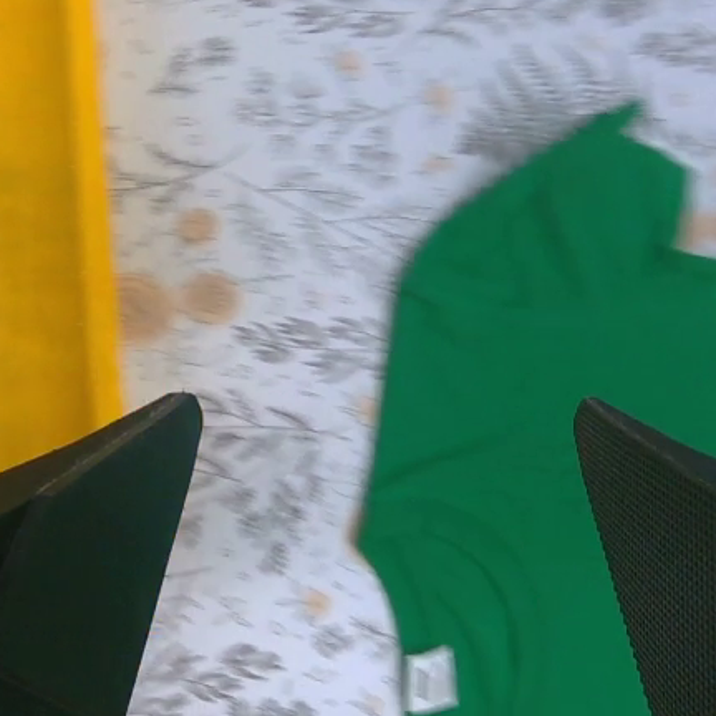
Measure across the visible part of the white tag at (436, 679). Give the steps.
Real size ≈ 3.2 cm
Endpoints: (404, 682), (457, 678)
Apparent size = √((457 − 404)² + (682 − 678)²) = 53 px
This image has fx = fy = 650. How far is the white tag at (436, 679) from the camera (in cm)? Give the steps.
Distance = focal length × real size ÷ apparent size = 650 × 3.2 ÷ 53 = 39.2 cm
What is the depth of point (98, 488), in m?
0.102
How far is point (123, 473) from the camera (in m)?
0.111
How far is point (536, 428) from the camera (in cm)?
40.4
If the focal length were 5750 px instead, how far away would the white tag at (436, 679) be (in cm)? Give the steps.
Distance = focal length × real size ÷ apparent size = 5750 × 3.2 ÷ 53 = 347.2 cm
